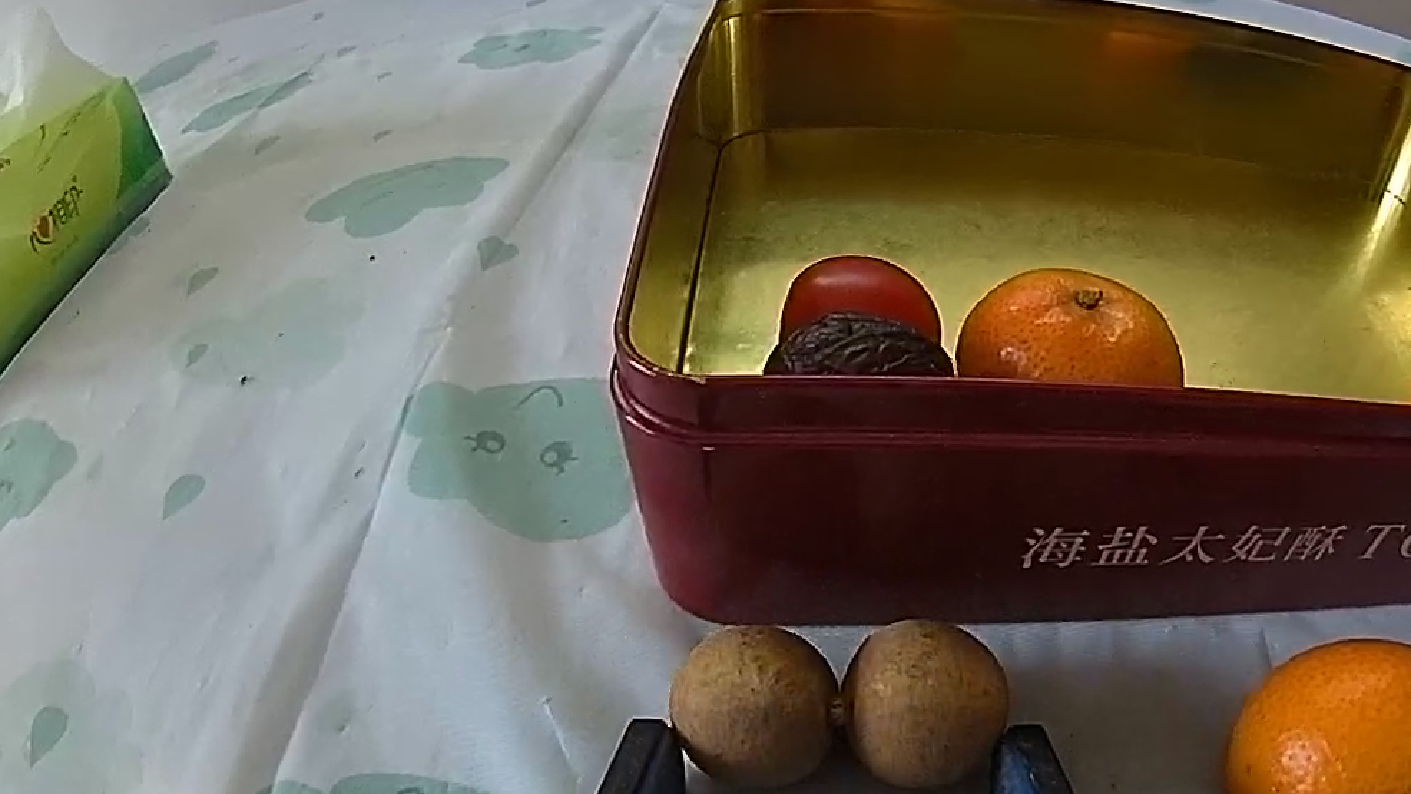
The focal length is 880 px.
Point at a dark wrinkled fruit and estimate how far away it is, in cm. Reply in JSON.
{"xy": [840, 344], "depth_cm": 13.3}
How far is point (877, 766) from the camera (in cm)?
11.5
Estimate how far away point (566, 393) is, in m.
0.18
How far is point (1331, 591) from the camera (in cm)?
14.2
